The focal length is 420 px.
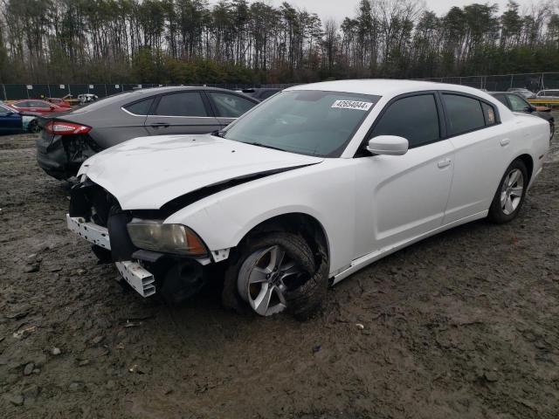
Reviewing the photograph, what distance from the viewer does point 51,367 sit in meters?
2.32

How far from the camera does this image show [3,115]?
1476cm

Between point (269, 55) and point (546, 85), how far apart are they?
165 feet

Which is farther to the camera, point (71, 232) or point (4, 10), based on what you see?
point (4, 10)

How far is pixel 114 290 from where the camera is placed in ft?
10.3

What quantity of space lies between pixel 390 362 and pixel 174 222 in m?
1.46

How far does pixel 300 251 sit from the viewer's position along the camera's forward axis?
8.68 ft

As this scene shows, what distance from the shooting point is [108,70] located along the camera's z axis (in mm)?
50500

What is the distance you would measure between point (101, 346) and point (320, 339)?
1331mm

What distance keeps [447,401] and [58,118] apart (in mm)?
5040

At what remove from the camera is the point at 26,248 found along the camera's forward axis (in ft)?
13.0

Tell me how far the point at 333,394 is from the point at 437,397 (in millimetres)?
529

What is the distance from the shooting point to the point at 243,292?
8.16ft

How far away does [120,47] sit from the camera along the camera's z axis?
6512 centimetres

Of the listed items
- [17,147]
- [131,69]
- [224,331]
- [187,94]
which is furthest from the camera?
[131,69]

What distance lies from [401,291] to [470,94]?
7.00ft

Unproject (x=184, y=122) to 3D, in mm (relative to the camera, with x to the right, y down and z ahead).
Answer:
(-1322, -1212, 5820)

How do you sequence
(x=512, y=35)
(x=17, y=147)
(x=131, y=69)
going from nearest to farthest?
(x=17, y=147) → (x=131, y=69) → (x=512, y=35)

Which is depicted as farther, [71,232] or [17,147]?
[17,147]

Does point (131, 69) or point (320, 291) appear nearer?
point (320, 291)

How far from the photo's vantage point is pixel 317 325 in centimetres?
273

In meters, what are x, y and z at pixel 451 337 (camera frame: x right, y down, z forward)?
(1.07, 0.80, 2.61)

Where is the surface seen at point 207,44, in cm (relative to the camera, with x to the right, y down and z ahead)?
(-1231, -2828, 7131)
